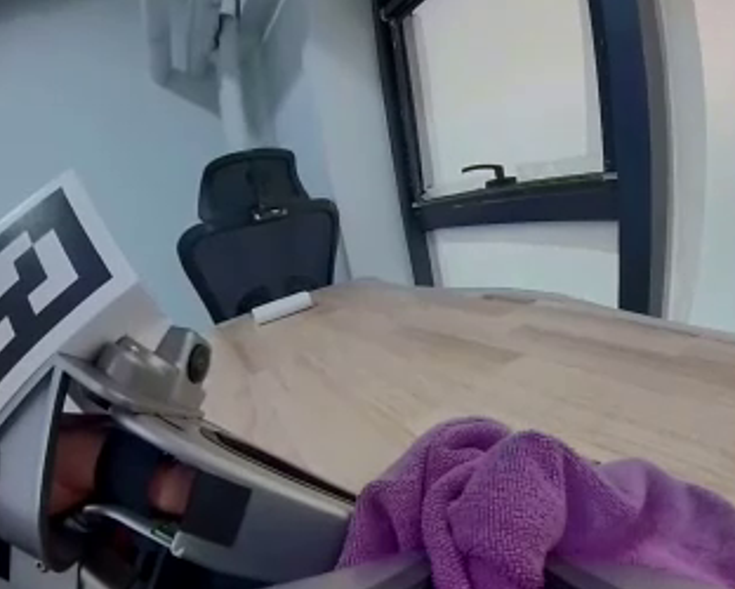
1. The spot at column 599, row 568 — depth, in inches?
2.3 inches.
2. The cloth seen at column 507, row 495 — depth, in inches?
3.2 inches.
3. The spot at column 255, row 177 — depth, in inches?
42.6 inches.
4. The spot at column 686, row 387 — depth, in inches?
7.6 inches.
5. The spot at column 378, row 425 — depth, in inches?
11.1 inches.
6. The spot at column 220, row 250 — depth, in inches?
41.1 inches.
